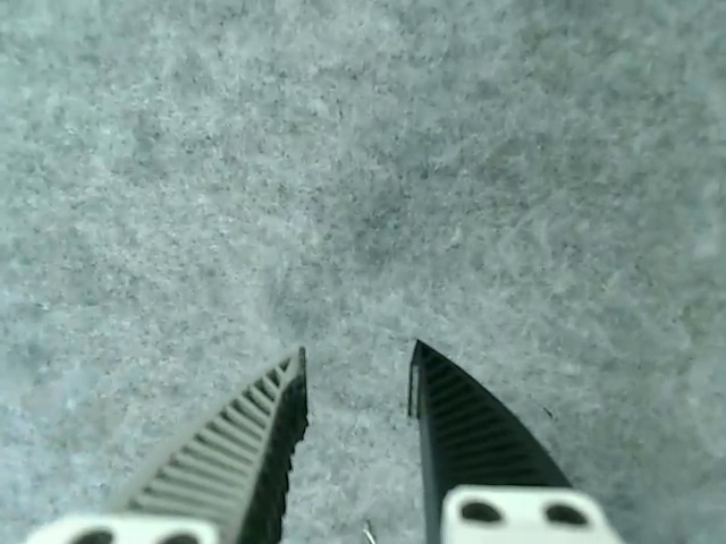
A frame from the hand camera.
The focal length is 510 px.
Judge whether the grey mat at (x=342, y=136) lies more than 62 millimetres away from the camera. Answer yes or no. Yes
The grey mat at (x=342, y=136) is how far from point (x=602, y=83), in millimeters? No need to be exact. 79 millimetres
So how far away from us is point (x=397, y=248) in this picture, in millimeters? No need to be exact. 161 millimetres
distance camera point (x=646, y=328)
[millimeters] No need to be exact. 169 millimetres
Distance of point (x=106, y=450) from the lens, in millimeters? No need to be exact. 175 millimetres
Range to point (x=708, y=93), in millimeters? No need to be exact. 154 millimetres
How far is point (x=539, y=247) from me, looking through this camera, in millimeters? No need to be exact. 162 millimetres
